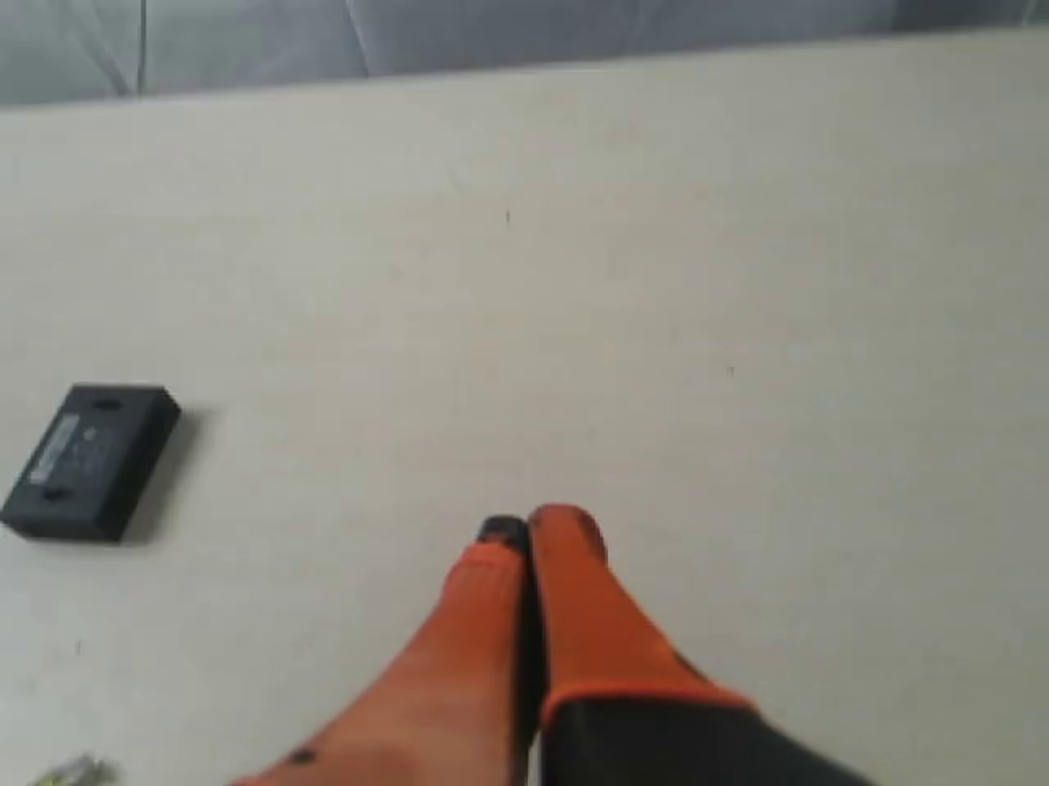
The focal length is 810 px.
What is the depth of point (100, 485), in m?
0.39
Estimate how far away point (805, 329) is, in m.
0.42
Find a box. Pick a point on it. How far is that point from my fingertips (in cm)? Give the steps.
Where the fingertips would meet: at (532, 586), depth: about 12.0 cm
Box: at (89, 459), depth: about 40.2 cm
Ahead = object depth - fingertip depth = 40.2 - 12.0 = 28.2 cm
Right of the fingertips: about -21.5 cm
Down from the fingertips: about 1.5 cm
Total distance = sqrt(ahead^2 + right^2 + down^2) = sqrt(28.2^2 + (-21.5)^2 + 1.5^2) = 35.5 cm
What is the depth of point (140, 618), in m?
0.37
